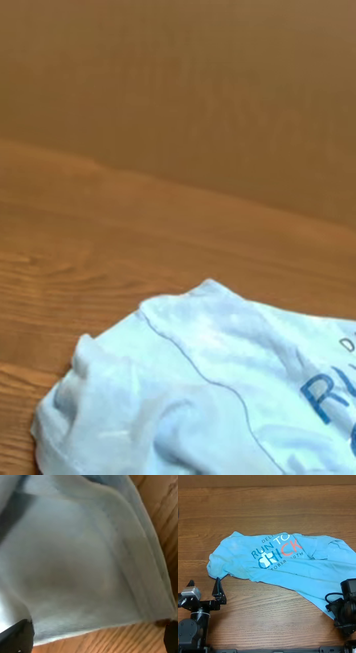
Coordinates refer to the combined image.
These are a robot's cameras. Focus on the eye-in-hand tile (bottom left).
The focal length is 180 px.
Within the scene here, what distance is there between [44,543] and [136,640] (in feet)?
0.254

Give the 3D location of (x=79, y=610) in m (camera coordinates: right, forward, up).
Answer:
(-0.005, 0.094, -0.025)

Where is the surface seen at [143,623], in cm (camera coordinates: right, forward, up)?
(3.0, 9.6, -3.3)

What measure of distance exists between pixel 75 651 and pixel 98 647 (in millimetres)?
15

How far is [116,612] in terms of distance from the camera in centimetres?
9.3

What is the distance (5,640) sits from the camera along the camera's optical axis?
2.78 inches

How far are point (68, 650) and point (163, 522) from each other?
9.5cm

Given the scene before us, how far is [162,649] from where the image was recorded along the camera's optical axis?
10.7cm

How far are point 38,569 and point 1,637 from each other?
3.1cm

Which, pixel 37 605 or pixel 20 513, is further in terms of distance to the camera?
pixel 37 605

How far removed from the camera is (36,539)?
77 mm

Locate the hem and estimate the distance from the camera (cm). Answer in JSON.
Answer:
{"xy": [148, 592], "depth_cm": 8.5}

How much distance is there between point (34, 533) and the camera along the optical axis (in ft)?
0.248

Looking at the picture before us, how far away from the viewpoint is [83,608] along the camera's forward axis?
0.093m

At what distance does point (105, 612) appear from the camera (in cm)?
9.3

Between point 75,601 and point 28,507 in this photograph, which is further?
point 75,601

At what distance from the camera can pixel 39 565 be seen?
0.083m

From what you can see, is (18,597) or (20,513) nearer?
(20,513)
